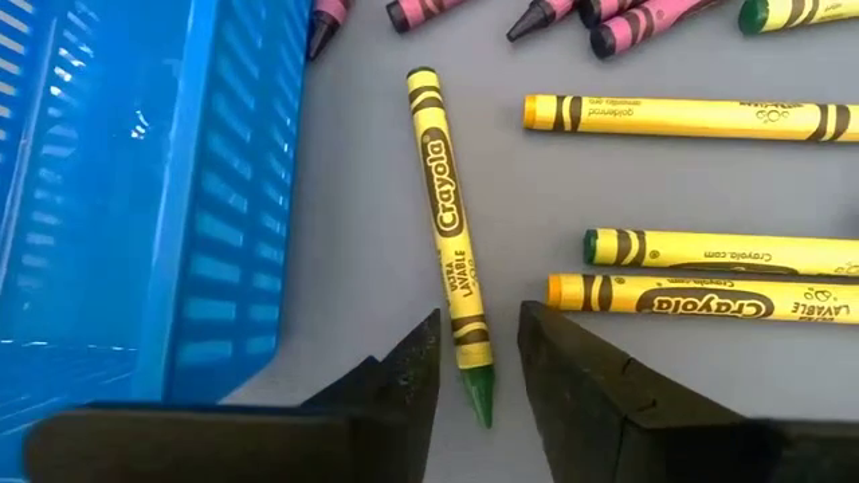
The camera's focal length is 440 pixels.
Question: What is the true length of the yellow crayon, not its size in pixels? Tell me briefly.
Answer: I'd put the yellow crayon at 92 millimeters.

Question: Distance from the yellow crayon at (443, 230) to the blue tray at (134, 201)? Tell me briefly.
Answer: Looks like 90 millimeters.

